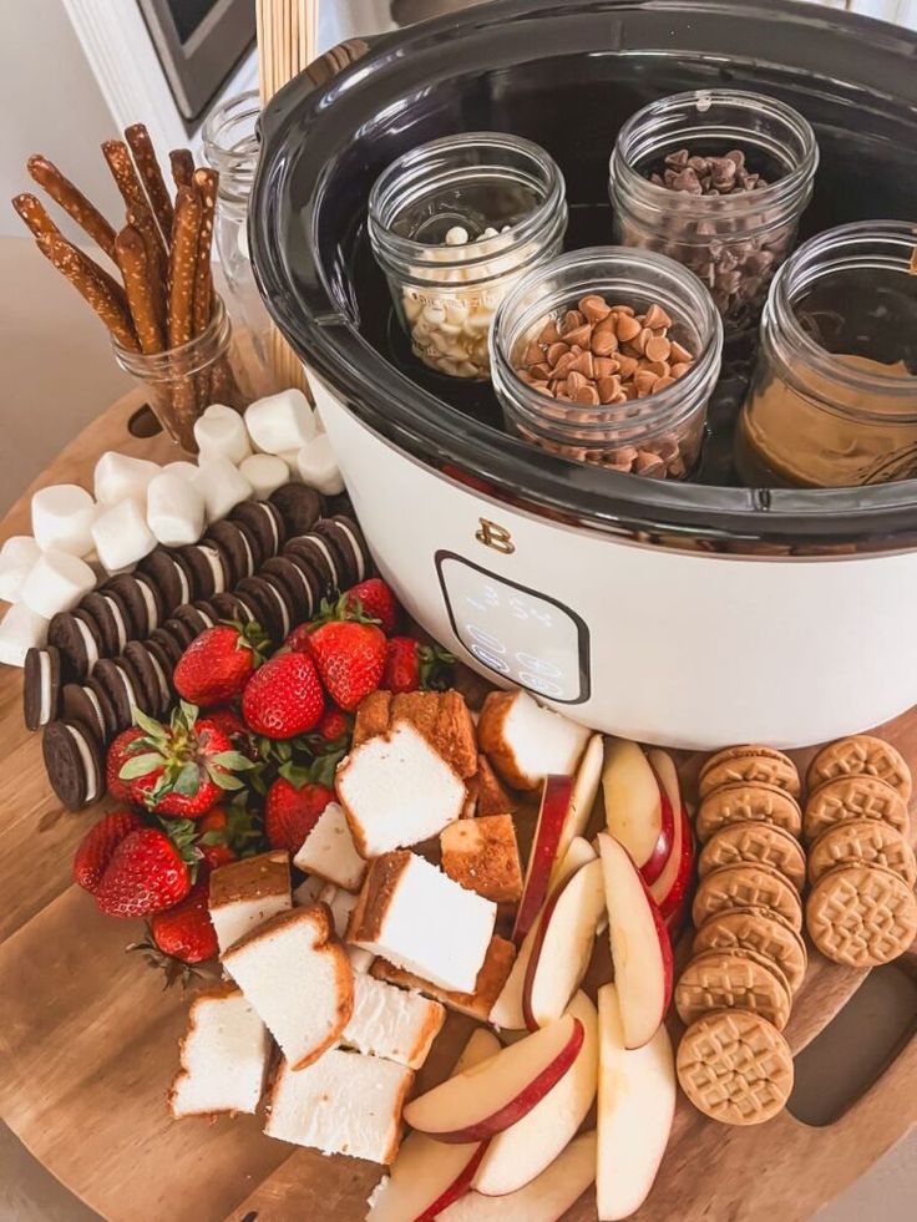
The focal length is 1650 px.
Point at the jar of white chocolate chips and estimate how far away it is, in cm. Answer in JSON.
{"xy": [464, 239], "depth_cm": 58.4}
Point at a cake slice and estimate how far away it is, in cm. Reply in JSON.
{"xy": [297, 980], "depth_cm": 58.2}
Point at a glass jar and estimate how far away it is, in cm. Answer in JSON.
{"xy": [717, 218], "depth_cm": 57.1}
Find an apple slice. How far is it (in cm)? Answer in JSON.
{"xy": [636, 944], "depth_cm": 57.3}
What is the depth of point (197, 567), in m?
0.682
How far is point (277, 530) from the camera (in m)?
0.692
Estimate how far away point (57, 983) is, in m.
0.620
